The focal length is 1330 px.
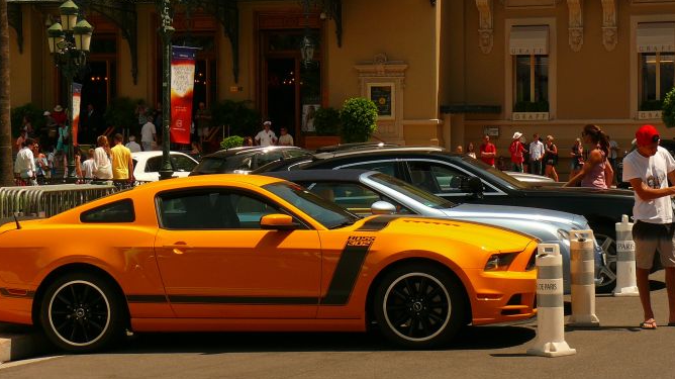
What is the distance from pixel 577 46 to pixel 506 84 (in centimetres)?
234

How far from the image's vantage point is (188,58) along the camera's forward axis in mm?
20934

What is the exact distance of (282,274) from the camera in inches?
435

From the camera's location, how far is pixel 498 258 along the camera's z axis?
35.7 ft

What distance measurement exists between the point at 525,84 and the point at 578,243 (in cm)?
2827

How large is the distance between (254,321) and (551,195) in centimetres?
502

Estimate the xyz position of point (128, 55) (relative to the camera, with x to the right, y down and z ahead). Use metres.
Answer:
(-6.37, -4.10, 40.69)

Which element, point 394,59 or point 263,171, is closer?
point 263,171

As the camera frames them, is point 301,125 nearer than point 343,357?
No

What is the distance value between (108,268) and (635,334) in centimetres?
456

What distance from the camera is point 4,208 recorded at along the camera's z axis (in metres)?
17.2

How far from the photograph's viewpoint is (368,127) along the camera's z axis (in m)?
36.7

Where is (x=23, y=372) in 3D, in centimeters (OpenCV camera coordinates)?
(-247, 144, 1047)

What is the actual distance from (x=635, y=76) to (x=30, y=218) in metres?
28.9

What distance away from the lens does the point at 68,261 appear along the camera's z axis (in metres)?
11.3

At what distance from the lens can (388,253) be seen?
10.8 m

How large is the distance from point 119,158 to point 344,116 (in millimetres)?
11379

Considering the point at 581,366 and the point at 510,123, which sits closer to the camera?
the point at 581,366

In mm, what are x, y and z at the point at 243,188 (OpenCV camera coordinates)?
(-811, -9, 11445)

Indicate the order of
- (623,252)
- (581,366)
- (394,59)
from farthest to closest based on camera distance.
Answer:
(394,59)
(623,252)
(581,366)

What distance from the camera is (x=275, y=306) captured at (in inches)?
437

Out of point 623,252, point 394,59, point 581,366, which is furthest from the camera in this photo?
point 394,59

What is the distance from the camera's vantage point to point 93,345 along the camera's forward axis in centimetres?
1132
